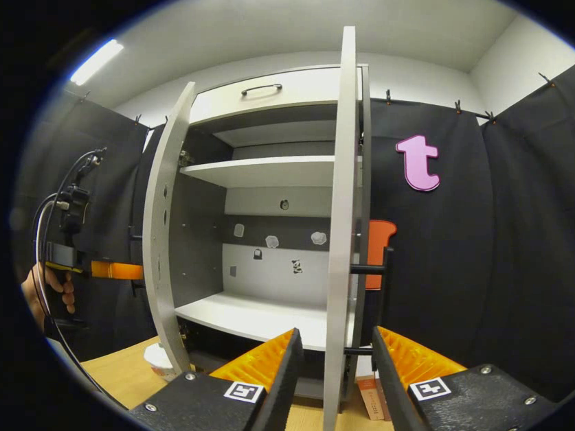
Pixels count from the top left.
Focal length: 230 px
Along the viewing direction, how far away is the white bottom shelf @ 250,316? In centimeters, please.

62.8 centimeters

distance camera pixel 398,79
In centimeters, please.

108.7 centimeters

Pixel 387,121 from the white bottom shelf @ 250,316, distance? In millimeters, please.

1124 millimeters

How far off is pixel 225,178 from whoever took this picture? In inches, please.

27.6 inches

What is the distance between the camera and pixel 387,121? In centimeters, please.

92.6 centimeters

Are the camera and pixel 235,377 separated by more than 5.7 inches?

no

